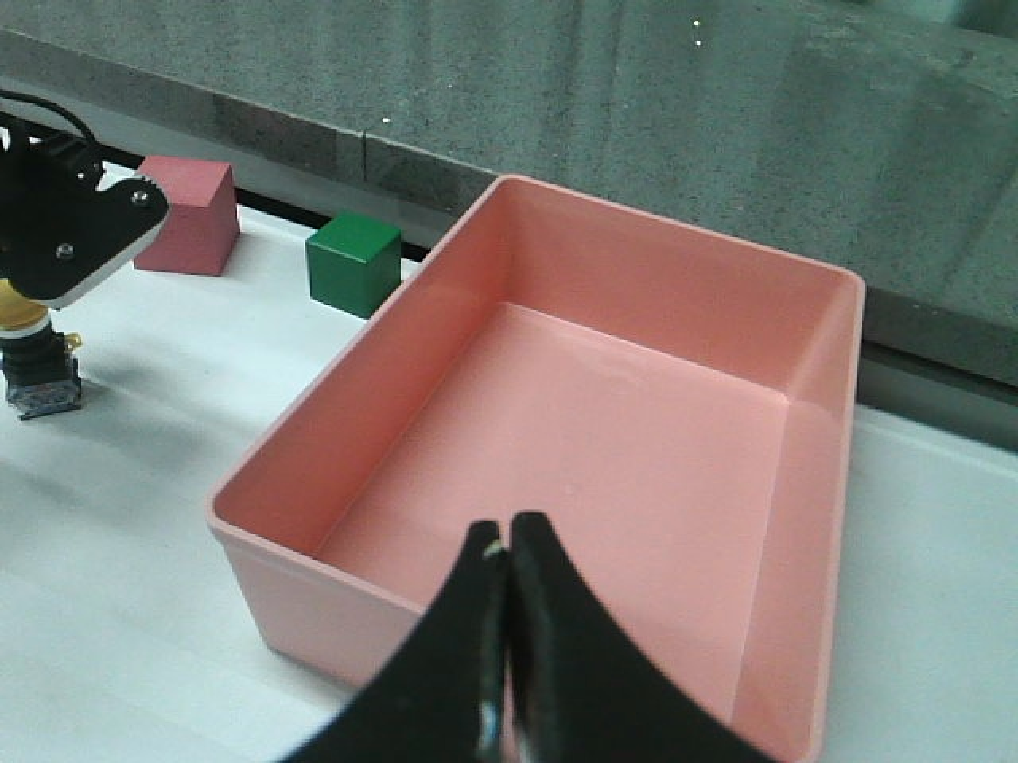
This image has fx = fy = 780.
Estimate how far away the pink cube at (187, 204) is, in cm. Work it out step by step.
Real span ≈ 8.1 cm
Endpoints: (185, 272), (189, 159)
Span in pixels = √((189 − 185)² + (272 − 159)²) = 113 px
Distance = focal length × real span ÷ span in pixels = 780 × 8.1 ÷ 113 = 55.9 cm
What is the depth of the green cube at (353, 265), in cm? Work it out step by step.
Real span ≈ 7.2 cm
Endpoints: (353, 213), (353, 313)
Span in pixels = 313 − 213 = 100 px
Distance = focal length × real span ÷ span in pixels = 780 × 7.2 ÷ 100 = 56.2 cm
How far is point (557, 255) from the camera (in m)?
0.539
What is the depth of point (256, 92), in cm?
58.3
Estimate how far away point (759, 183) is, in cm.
57.2
